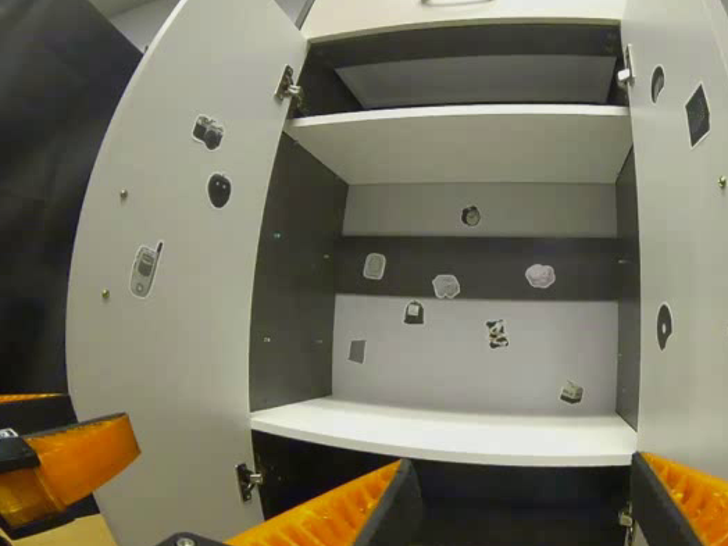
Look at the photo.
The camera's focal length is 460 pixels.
The photo places the spot at (x=168, y=146) at a depth of 16.4 in.
The camera sees the spot at (x=352, y=181) at a depth of 33.8 in.
The range from the camera to the spot at (x=204, y=432) is 19.1 in.
The estimated depth of the spot at (x=516, y=505) from the camera is 26.6 in.
Checking the spot at (x=204, y=211) against the spot at (x=582, y=64), the one with less depth is the spot at (x=204, y=211).
As far as I can tell, the spot at (x=299, y=52) is 23.8 in from the camera.
distance from the spot at (x=516, y=505) to the spot at (x=168, y=146) is roughly 32.1 in
